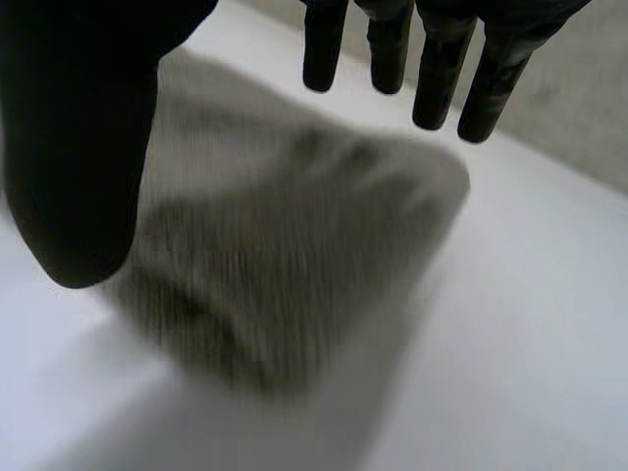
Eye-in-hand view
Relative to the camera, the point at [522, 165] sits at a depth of 53.7 centimetres.
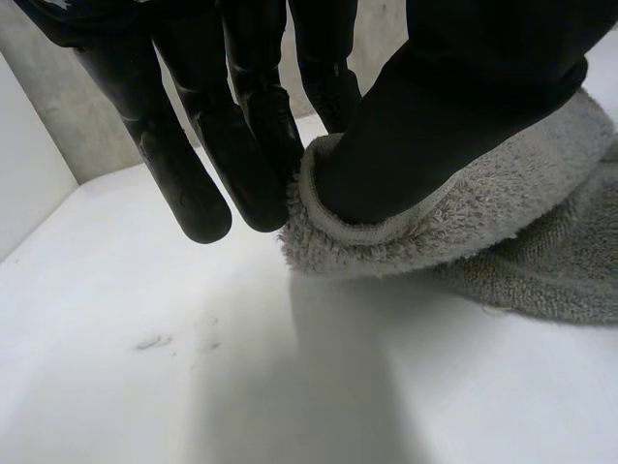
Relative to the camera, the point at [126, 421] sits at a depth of 20.9 centimetres.
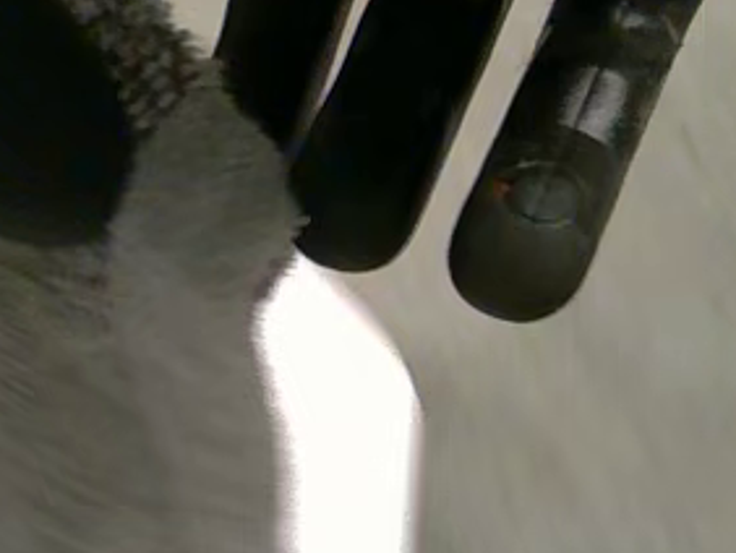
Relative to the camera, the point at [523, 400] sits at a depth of 69.6 centimetres.
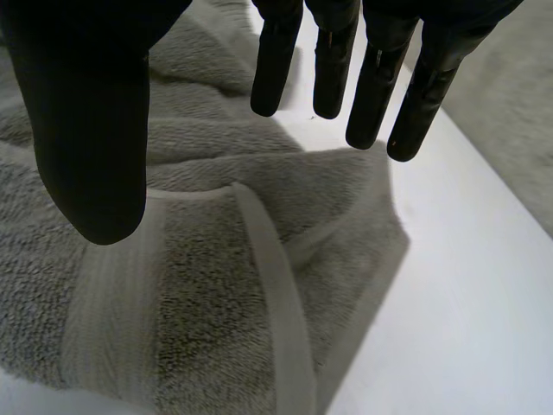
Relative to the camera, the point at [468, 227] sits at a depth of 49.3 centimetres.
